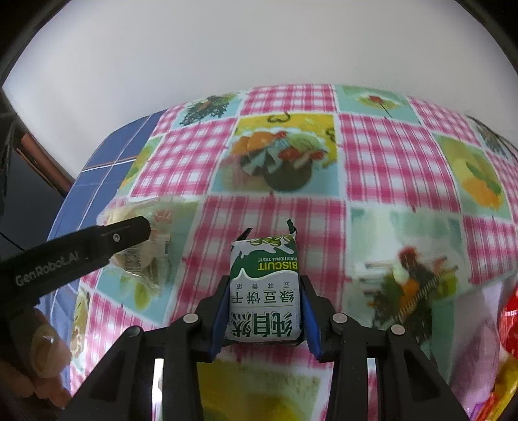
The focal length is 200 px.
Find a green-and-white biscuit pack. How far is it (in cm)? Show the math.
Pixel: (263, 291)
Edge pixels: (230, 280), (299, 281)
Span in pixels = sqrt((299 - 230)**2 + (281 - 280)**2) = 69 px
Actual span ~ 3.7 cm
Depth = focal length * actual span / span in pixels = 200 * 3.7 / 69 = 10.7 cm
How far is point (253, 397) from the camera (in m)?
0.097
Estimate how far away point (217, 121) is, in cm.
23.3
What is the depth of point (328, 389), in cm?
9.1
